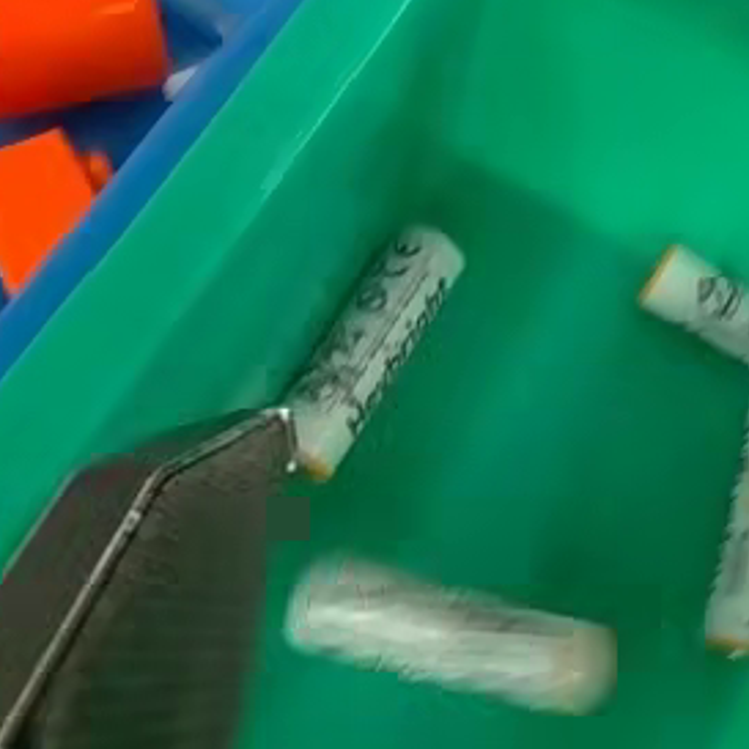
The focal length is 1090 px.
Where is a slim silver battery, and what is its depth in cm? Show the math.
Pixel: (360, 613)
Edges: (295, 595), (613, 681)
Size in the image = √((613 − 295)² + (681 − 595)²) = 329 px
Physical size ≈ 5.7 cm
Distance = focal length × physical size / size in the image = 1090 × 5.7 / 329 = 18.9 cm
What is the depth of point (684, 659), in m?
0.20
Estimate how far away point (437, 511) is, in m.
0.20
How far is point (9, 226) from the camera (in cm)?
17.4
